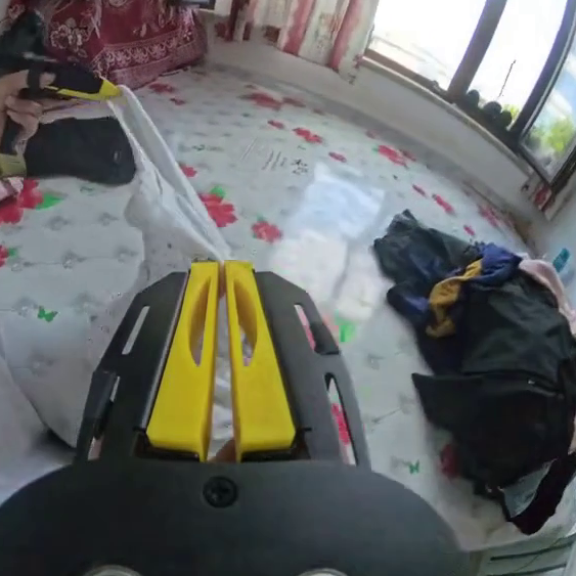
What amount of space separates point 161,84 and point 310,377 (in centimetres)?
150.7

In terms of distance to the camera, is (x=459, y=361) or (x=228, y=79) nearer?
(x=459, y=361)

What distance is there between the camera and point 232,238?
0.635 metres

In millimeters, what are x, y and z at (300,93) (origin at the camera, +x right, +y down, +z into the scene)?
(130, -1091, 1440)

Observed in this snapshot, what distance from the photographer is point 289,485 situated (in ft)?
0.161

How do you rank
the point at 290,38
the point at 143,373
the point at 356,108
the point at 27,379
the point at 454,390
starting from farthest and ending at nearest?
the point at 356,108 → the point at 290,38 → the point at 454,390 → the point at 27,379 → the point at 143,373

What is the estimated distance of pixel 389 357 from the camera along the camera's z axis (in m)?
0.626

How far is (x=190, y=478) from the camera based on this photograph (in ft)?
0.150

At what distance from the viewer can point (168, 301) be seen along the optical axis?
0.295 feet

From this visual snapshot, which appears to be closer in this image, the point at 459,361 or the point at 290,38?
the point at 459,361

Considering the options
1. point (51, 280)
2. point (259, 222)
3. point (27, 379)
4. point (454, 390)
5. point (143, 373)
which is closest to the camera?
point (143, 373)

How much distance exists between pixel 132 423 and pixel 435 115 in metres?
2.024

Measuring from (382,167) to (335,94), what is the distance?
64.6 centimetres

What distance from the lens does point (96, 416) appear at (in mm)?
54

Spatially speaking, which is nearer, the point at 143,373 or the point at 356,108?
the point at 143,373

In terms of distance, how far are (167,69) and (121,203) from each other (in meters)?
1.109

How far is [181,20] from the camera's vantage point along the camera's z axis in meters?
1.040

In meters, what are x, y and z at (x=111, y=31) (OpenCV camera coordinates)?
(-0.631, -1.050, 0.711)

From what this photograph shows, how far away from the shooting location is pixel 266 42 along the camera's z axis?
1280 mm

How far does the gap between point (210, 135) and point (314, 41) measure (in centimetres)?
97.3

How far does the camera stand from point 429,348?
0.664 metres

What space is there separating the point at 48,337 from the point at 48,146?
0.558 meters

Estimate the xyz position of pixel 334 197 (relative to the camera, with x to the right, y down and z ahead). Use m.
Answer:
(0.158, -0.286, 0.917)
